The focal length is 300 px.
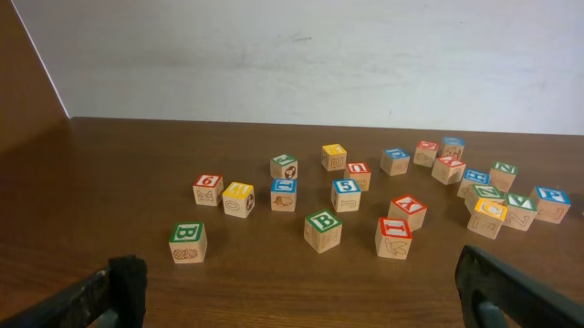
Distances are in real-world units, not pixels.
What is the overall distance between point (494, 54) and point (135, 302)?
2.119 ft

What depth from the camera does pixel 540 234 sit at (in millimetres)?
349

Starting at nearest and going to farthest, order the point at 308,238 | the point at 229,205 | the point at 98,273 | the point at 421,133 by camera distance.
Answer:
the point at 98,273
the point at 308,238
the point at 229,205
the point at 421,133

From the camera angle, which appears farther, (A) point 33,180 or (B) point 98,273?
(A) point 33,180

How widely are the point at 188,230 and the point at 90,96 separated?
0.512 m

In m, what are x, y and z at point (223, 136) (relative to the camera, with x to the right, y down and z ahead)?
(-0.136, -0.056, 0.583)

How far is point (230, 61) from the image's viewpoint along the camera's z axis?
1.874 feet

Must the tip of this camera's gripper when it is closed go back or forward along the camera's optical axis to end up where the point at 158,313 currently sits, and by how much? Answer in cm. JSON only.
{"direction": "forward", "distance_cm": 16.6}

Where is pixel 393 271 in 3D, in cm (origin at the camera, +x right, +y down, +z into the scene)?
(10.4, 11.0, 30.3)

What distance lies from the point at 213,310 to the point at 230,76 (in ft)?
1.469

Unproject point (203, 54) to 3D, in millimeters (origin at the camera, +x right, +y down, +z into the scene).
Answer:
(-170, -213, 568)

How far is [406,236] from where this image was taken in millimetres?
304

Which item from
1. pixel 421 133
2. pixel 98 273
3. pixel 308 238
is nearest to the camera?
pixel 98 273

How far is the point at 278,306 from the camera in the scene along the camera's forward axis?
10.59 inches

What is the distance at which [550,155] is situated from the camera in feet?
1.704

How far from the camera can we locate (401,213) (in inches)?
13.52

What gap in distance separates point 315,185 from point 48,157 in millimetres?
463

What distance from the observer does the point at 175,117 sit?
647 millimetres

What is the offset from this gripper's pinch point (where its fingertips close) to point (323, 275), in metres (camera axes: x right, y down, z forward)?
(0.032, 0.078, 0.203)

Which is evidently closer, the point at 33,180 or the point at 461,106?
the point at 33,180

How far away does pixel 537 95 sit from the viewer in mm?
557

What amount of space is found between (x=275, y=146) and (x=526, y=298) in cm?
49.1

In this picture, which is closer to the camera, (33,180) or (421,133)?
(33,180)

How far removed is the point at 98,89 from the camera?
2.059 ft

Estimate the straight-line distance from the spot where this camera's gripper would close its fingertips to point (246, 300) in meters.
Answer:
0.206

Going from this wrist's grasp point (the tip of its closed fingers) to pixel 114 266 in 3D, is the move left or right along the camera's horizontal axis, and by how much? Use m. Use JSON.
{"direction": "left", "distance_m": 0.048}

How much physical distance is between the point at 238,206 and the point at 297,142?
0.750 feet
